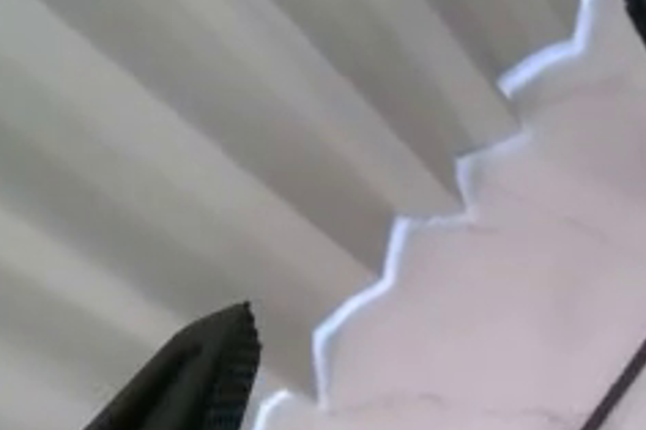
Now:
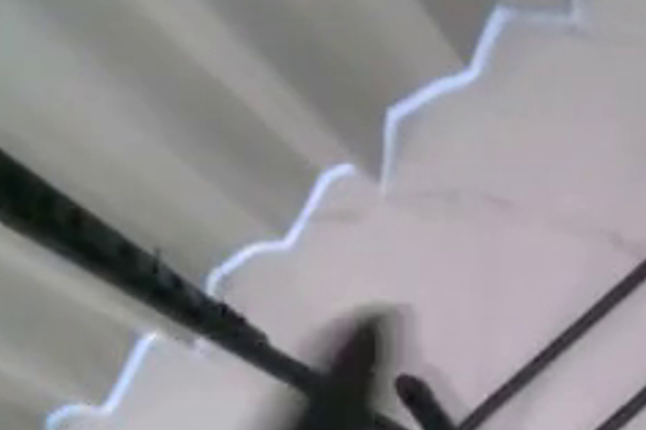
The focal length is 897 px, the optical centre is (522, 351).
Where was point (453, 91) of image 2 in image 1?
[372, 300]
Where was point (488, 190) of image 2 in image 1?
[421, 390]
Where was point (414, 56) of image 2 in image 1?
[329, 281]
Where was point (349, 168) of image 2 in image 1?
[285, 393]
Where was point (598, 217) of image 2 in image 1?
[528, 397]
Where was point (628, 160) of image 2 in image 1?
[545, 337]
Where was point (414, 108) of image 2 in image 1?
[338, 324]
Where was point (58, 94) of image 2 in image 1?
out of view
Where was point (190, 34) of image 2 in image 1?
[113, 310]
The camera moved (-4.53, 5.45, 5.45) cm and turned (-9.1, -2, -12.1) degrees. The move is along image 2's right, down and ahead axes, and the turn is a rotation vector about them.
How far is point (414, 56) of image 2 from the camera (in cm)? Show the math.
In image 1: (329, 281)
Lens distortion: small
With the camera's turn undone = (329, 281) rotated by (9.1, 2, 12.1) degrees = (391, 100)
Disparity in y = 100 - 56 = 44 px
Pixels from centre = 100 - 351 = -251 px
Depth = (focal length * move down - pixels from centre * move ahead) / disparity = (897 * 5.45 - (-251) * 5.45) / 44 = (4888.65 - (-1367.95)) / 44 = 6256.6 / 44 = 142.2 cm
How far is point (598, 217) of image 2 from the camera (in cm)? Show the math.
In image 1: (528, 397)
Lens distortion: small
With the camera's turn undone = (528, 397) rotated by (9.1, 2, 12.1) degrees = (565, 259)
Disparity in y = 259 - 217 = 42 px
Pixels from centre = 259 - 351 = -92 px
Depth = (focal length * move down - pixels from centre * move ahead) / disparity = (897 * 5.45 - (-92) * 5.45) / 42 = (4888.65 - (-501.4)) / 42 = 5390.05 / 42 = 128.3 cm
